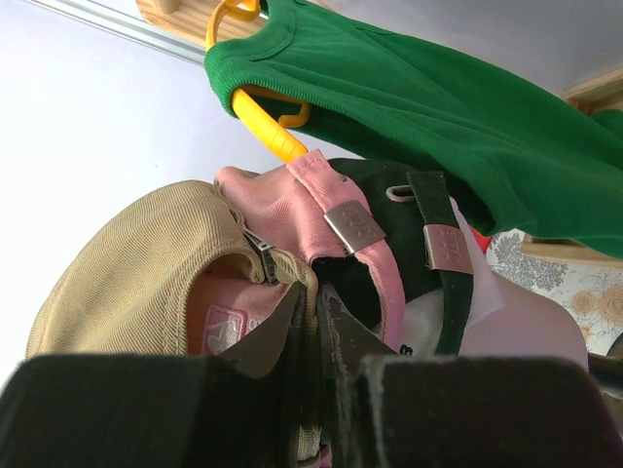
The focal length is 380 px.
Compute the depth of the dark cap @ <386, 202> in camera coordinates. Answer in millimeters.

Approximately 164 mm.

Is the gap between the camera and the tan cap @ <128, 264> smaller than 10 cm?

No.

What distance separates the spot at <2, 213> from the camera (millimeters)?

Looks like 637 mm.

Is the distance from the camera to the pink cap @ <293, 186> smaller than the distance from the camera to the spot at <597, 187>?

Yes.

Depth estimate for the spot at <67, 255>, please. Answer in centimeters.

Looks like 66.6 cm.

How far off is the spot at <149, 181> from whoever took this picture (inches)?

It's roughly 27.1 in from the lens.

